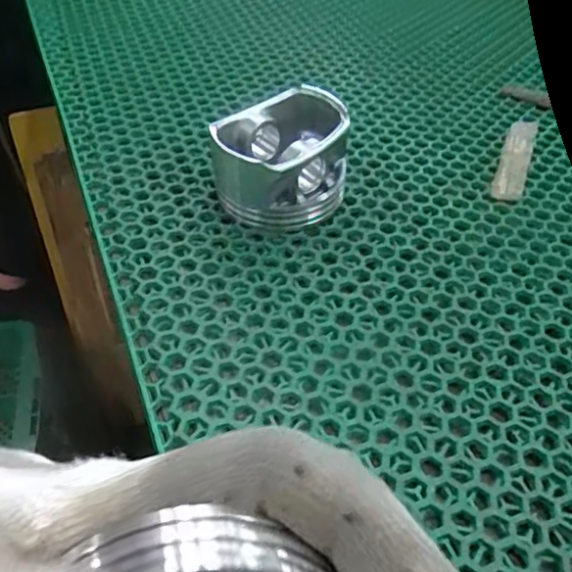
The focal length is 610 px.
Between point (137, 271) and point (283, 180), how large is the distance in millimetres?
90

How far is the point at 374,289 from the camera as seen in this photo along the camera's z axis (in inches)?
12.17

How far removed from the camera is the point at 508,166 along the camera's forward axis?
1.265 feet

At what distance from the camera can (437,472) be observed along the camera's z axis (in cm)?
24.2

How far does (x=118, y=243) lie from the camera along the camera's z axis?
32.8 cm

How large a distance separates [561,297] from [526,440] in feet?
0.302

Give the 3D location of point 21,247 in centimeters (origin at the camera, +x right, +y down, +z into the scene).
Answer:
(-45.2, -6.6, 103.2)

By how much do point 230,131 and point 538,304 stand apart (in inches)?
7.33

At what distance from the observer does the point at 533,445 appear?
251mm

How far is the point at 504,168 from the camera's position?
0.384 metres

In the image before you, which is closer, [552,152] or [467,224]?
[467,224]

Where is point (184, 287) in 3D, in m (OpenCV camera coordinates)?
(-0.051, 0.001, 0.306)

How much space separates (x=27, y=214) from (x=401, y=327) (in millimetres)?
847

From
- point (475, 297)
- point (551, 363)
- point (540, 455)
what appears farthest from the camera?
point (475, 297)

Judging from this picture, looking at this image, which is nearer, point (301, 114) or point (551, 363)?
point (551, 363)

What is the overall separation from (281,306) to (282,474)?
181 mm

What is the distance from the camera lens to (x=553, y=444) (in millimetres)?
252

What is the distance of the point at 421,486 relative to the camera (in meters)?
0.237

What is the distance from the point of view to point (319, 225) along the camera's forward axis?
340mm

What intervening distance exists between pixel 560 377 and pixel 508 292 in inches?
2.12

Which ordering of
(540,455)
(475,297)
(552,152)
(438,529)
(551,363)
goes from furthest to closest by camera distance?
(552,152), (475,297), (551,363), (540,455), (438,529)

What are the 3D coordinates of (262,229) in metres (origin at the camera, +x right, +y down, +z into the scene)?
(-0.013, -0.032, 0.340)
